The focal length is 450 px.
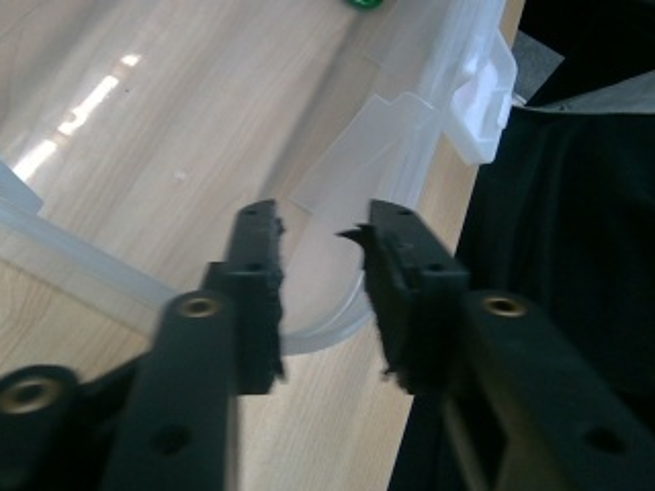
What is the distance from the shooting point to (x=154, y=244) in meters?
0.200

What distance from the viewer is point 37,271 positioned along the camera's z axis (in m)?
0.176

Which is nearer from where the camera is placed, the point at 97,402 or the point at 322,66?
the point at 97,402

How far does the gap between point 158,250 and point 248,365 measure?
13.6 centimetres

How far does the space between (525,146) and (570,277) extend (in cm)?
12.0

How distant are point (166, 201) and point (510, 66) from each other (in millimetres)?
184

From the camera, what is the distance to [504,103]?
0.220 metres

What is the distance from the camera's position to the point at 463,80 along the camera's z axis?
17.4 cm

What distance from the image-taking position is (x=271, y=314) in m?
0.082

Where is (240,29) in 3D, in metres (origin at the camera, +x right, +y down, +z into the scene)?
(-0.052, -0.128, 0.259)

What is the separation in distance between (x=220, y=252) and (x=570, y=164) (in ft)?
0.822

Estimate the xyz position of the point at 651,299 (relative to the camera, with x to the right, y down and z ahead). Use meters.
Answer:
(0.173, 0.029, 0.251)

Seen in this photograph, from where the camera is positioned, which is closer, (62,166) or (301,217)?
(62,166)

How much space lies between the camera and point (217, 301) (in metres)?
0.075

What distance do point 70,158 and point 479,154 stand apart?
7.32 inches

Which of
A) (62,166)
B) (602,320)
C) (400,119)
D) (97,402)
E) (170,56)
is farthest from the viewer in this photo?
(602,320)

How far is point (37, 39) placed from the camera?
206 millimetres

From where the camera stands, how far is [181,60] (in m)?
0.236

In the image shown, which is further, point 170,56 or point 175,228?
point 170,56

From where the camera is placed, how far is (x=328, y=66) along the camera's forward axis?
0.913ft

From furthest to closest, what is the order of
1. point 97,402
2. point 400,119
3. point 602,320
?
point 602,320
point 400,119
point 97,402

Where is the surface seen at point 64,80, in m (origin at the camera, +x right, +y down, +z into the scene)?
(-0.128, -0.080, 0.206)

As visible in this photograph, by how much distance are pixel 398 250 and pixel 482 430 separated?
35mm
